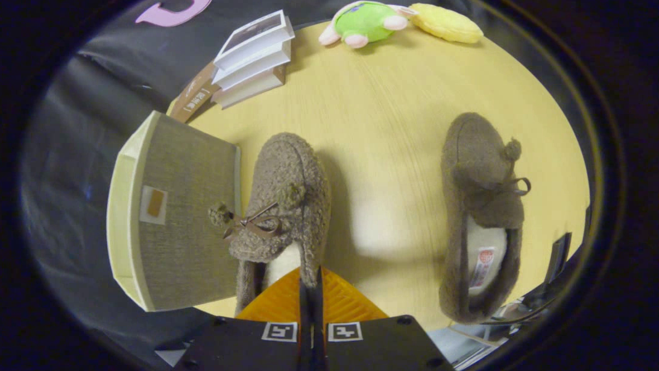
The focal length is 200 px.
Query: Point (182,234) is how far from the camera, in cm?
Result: The range from the camera to point (182,234) is 17.0 cm.
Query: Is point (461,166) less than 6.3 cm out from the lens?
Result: No
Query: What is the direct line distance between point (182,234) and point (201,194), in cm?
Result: The real-world distance between point (182,234) and point (201,194) is approximately 6.8 cm.
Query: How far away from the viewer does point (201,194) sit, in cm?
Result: Seen from the camera, point (201,194) lies at a depth of 21.6 cm.
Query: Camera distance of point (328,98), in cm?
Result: Looking through the camera, point (328,98) is about 28.4 cm away.
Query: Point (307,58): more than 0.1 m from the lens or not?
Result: Yes
